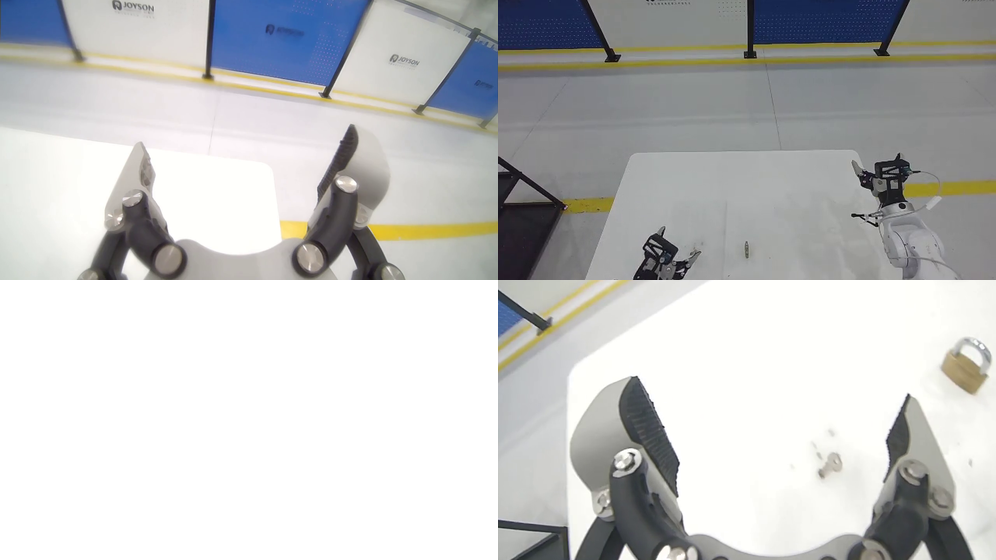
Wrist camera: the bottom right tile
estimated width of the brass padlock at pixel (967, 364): 0.042 m
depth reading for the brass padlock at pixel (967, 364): 0.255 m
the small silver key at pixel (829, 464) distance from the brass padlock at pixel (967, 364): 0.173 m
